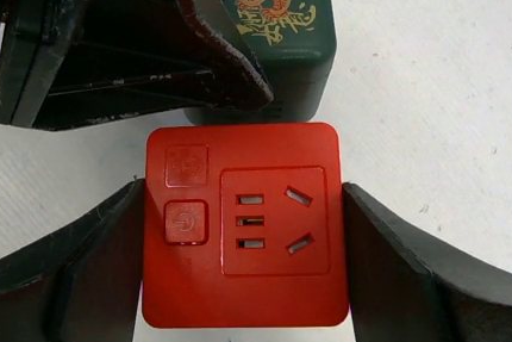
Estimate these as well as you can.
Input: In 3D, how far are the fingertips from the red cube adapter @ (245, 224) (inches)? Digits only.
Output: 0.6
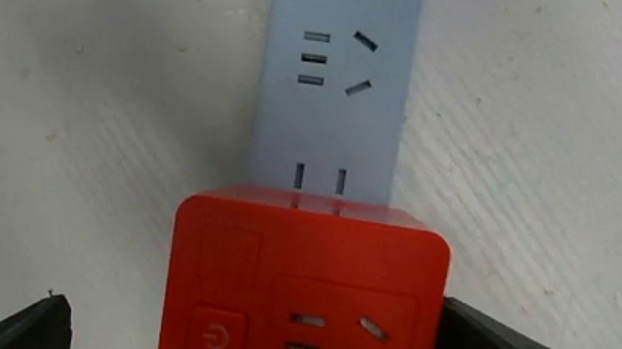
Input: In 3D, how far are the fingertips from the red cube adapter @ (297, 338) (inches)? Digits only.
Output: 0.8
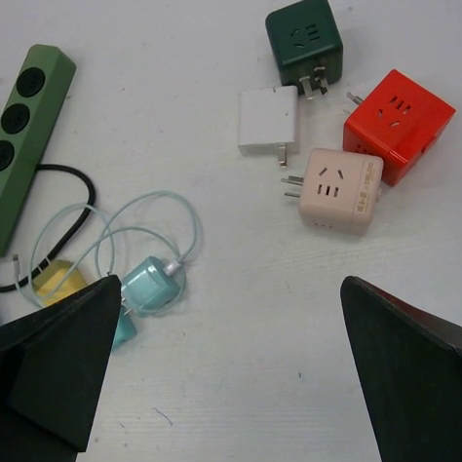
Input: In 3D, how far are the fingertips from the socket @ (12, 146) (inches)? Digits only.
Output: 14.6
